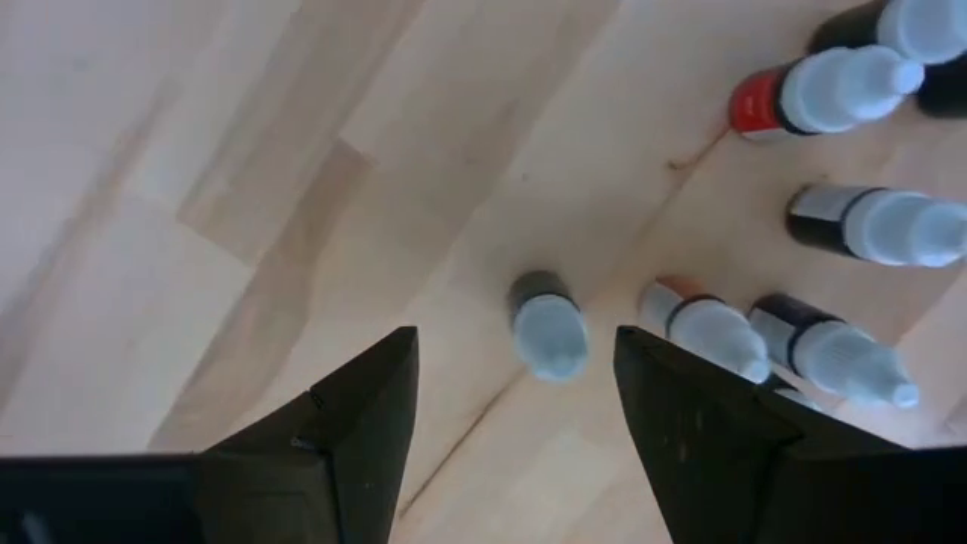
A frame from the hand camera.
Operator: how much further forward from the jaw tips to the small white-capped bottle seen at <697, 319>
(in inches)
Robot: 0.5 in
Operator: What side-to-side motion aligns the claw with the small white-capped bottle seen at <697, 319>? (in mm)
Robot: 43 mm to the right
